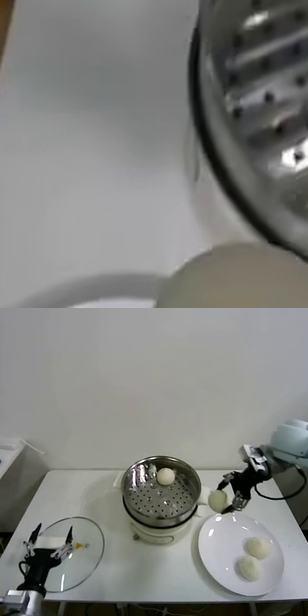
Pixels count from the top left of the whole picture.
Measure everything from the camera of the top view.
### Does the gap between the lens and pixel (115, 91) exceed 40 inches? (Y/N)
N

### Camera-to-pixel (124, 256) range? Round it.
~19 inches

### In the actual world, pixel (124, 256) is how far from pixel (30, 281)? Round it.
~3 inches

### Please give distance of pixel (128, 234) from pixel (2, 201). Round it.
~4 inches

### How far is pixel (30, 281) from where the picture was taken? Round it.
~19 inches

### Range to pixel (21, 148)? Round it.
~21 inches

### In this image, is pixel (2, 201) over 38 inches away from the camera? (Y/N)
N

